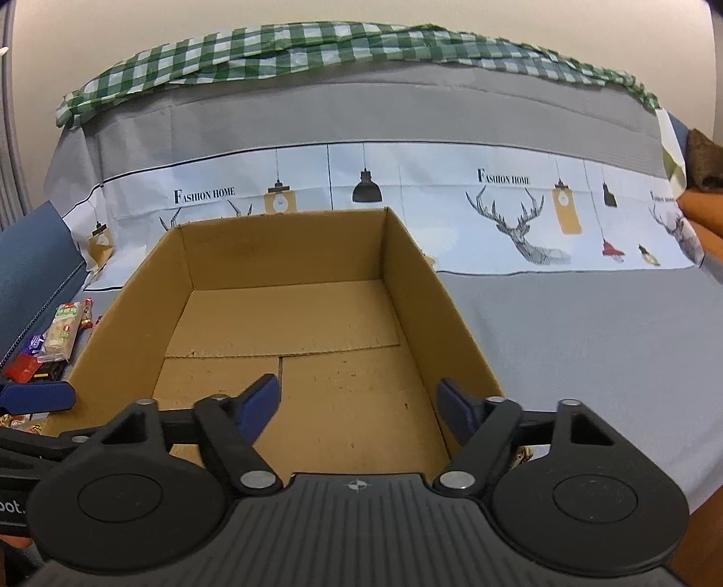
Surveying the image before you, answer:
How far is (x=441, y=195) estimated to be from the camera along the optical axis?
0.632 m

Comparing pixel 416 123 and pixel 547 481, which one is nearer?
pixel 547 481

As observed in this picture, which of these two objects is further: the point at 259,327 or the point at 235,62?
the point at 235,62

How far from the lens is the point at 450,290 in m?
0.490

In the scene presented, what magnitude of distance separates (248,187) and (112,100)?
0.378 metres

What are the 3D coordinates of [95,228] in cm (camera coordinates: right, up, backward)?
(-51.8, 14.8, -50.3)

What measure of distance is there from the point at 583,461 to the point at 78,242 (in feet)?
2.475

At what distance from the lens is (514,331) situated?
411 mm

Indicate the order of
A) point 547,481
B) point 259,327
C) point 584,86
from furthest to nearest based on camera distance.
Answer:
point 584,86, point 259,327, point 547,481

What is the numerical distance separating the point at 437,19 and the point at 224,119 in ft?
1.804

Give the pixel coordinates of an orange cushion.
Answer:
(700, 211)

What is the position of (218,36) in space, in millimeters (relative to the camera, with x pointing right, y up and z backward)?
(-294, 562, -497)

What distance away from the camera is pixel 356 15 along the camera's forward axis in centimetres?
56.4

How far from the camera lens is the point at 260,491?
0.054m

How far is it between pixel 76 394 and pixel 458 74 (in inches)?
31.11

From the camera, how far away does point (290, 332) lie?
0.372 m

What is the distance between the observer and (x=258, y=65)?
0.501 m

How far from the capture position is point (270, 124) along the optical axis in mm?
565
